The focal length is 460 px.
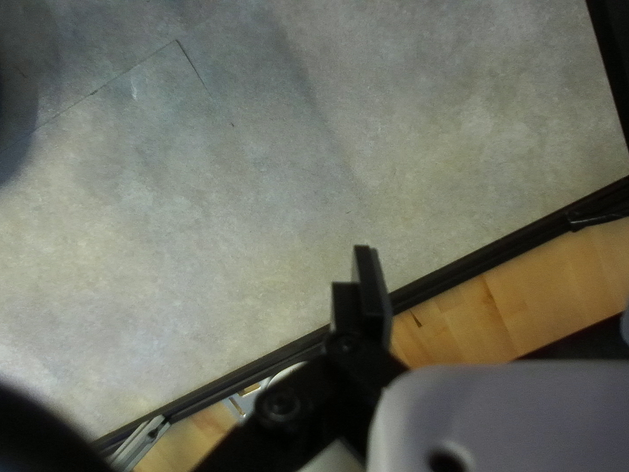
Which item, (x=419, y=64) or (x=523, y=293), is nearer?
(x=419, y=64)

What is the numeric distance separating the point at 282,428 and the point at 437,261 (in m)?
0.393

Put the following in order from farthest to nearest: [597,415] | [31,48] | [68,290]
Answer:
[68,290], [31,48], [597,415]

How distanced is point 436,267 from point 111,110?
0.333 m

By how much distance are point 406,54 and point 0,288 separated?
1.425 ft

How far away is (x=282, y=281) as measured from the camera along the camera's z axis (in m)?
0.458

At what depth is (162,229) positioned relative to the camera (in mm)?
427

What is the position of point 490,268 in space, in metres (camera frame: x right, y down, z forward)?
(0.172, 0.032, 0.462)

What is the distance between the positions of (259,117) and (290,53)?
0.190 ft

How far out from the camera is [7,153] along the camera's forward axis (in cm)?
39.0

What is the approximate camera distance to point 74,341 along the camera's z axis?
1.534 ft

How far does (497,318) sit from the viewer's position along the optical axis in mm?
500

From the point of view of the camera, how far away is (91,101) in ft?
1.243

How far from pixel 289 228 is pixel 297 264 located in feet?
0.126

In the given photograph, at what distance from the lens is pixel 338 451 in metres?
0.104

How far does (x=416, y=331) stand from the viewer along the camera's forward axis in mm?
502

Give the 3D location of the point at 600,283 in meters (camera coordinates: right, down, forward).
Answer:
(0.295, 0.049, 0.490)

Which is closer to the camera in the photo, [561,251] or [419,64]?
[419,64]

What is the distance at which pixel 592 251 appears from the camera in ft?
1.557

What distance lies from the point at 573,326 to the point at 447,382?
50.9 centimetres

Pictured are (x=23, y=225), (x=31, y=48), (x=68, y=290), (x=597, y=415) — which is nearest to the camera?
(x=597, y=415)

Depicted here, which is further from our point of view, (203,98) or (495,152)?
(495,152)

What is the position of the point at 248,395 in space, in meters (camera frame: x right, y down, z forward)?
(-0.071, 0.173, 0.499)
